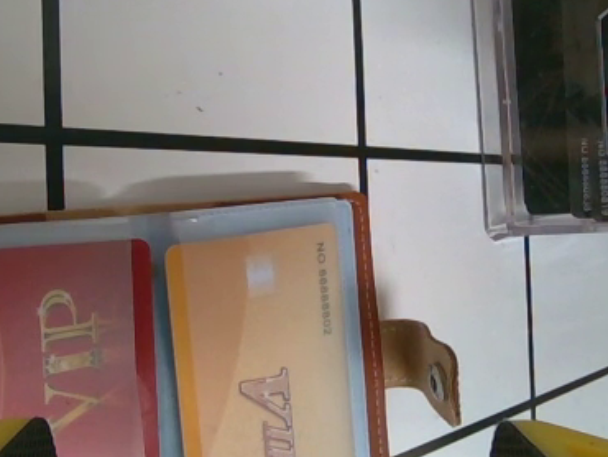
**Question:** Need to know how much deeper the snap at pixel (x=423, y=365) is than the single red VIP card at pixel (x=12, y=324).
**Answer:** 3 inches.

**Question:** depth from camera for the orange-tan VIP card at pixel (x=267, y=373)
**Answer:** 6 inches.

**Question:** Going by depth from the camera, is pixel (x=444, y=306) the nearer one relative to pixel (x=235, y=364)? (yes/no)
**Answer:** No.

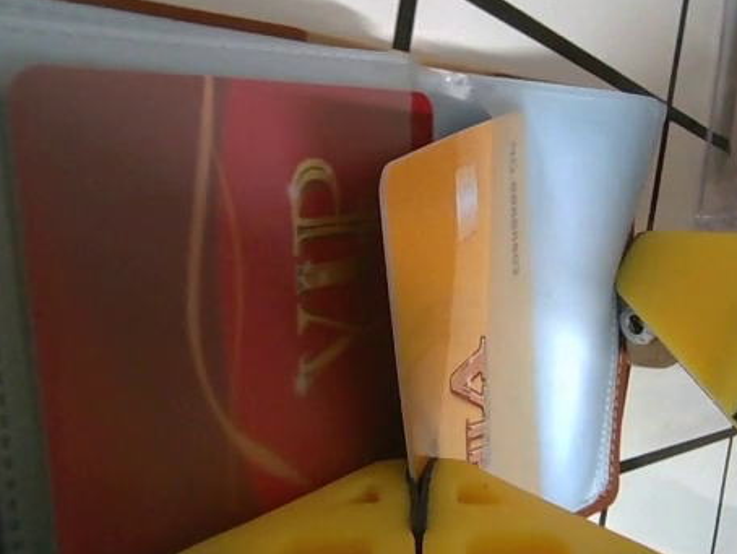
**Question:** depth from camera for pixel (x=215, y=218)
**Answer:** 3 inches.

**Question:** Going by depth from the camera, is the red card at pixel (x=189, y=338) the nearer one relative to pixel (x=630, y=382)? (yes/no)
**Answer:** Yes.

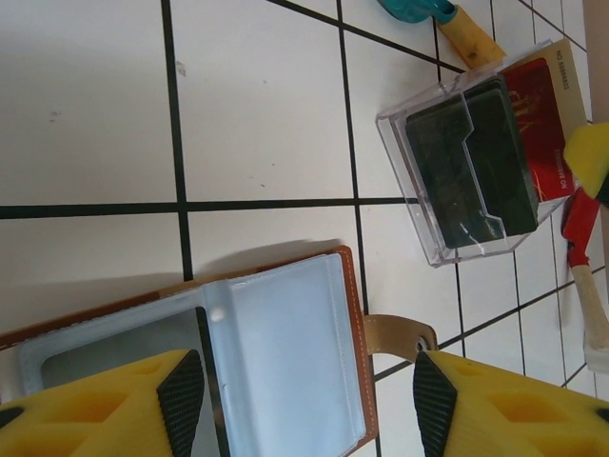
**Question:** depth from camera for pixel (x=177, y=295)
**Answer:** 5 inches.

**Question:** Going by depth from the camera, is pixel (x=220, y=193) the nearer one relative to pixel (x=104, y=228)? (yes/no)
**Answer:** No.

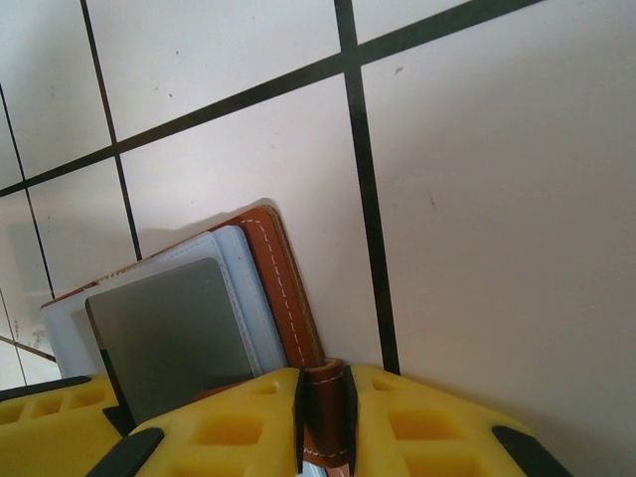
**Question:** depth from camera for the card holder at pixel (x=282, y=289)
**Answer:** 4 inches.

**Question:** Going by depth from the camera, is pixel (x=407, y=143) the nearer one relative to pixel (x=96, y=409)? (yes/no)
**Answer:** Yes.

